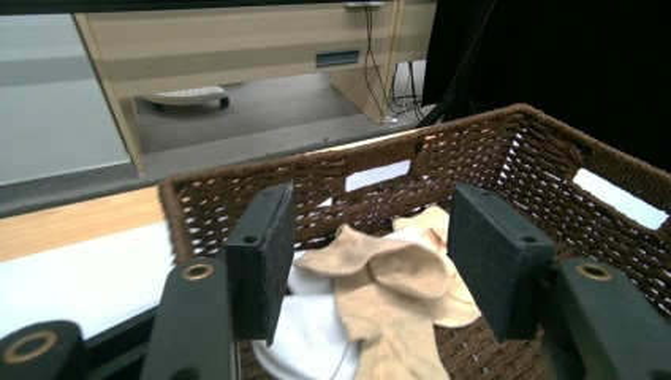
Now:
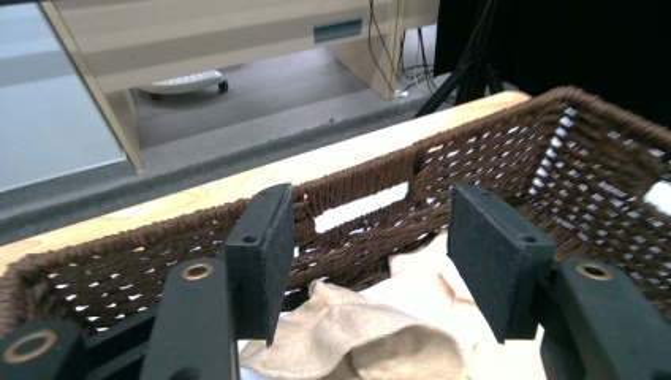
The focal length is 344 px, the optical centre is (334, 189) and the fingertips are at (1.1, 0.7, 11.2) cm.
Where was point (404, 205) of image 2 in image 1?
[406, 178]
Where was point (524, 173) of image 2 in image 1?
[493, 167]
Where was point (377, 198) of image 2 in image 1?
[388, 169]
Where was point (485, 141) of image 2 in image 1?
[465, 136]
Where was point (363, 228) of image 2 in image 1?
[377, 192]
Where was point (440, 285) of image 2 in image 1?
[431, 237]
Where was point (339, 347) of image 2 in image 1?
[364, 257]
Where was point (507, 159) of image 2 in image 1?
[480, 152]
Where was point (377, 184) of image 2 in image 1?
[390, 158]
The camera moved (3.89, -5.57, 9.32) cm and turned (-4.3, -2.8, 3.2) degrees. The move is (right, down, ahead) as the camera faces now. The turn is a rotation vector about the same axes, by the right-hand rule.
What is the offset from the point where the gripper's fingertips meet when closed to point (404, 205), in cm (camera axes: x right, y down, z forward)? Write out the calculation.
In image 1: (406, 178)
Lens distortion: small
Corrected for the turn = (406, 178) rotated by (4.3, 2.8, -3.2) degrees = (423, 147)
Parallax in y = 147 − 205 = -58 px
Pixels from centre = 147 − 189 = -42 px
Depth = (focal length × move down − pixels from centre × move ahead) ÷ parallax = (344 × (-5.57) − (-42) × 9.32) ÷ (-58) = (-1916.08 − (-391.44)) ÷ (-58) = -1524.64 ÷ (-58) = 26.3 cm
Right of the camera = (x − centre x) × depth ÷ focal length = (404 − 334) × 26.3 ÷ 344 = 5.4 cm
Down from the camera = (y − centre y) × depth ÷ focal length = (205 − 189) × 26.3 ÷ 344 = 1.2 cm
From the fingertips = (right, down, depth) − fingertips = (5.4, 1.2, 26.3) − (1.1, 0.7, 11.2) = (4.3, 0.5, 15.1) cm
Is that point where the fingertips would close? no
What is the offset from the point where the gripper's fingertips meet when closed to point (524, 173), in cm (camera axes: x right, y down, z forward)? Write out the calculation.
In image 1: (493, 167)
Lens distortion: small
Corrected for the turn = (493, 167) rotated by (4.3, 2.8, -3.2) degrees = (513, 130)
Parallax in y = 130 − 173 = -43 px
Pixels from centre = 130 − 189 = -59 px
Depth = (focal length × move down − pixels from centre × move ahead) ÷ parallax = (344 × (-5.57) − (-59) × 9.32) ÷ (-43) = (-1916.08 − (-549.88)) ÷ (-43) = -1366.2 ÷ (-43) = 31.8 cm
Right of the camera ≈ 17.7 cm
Down from the camera ≈ -1.5 cm
From the fingertips = (right, down, depth) − fingertips = (17.7, -1.5, 31.8) − (1.1, 0.7, 11.2) = (16.6, -2.2, 20.6) cm
Is that point where the fingertips would close? no
